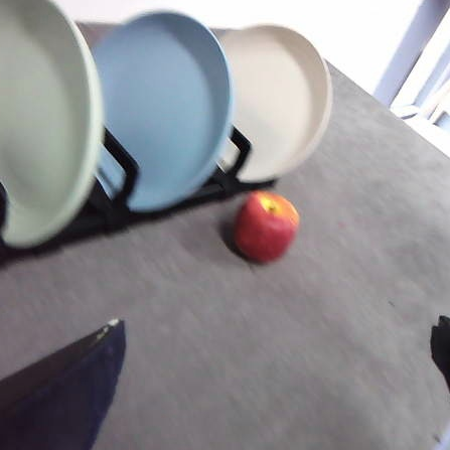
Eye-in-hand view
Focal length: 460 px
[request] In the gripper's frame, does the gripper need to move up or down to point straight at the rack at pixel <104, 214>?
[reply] down
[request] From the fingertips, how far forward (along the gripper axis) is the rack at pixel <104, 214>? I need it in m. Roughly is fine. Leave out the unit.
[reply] 0.32
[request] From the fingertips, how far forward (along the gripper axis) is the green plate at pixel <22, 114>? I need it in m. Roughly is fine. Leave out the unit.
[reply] 0.30
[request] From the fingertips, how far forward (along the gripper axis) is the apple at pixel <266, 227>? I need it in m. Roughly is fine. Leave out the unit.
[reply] 0.34
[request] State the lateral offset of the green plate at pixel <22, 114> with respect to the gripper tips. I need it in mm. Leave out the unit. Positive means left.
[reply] 227
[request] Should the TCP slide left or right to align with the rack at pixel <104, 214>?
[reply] left
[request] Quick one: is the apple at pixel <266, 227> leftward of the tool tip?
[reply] yes
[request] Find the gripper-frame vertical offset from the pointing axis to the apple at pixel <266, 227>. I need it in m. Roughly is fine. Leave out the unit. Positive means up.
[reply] -0.08
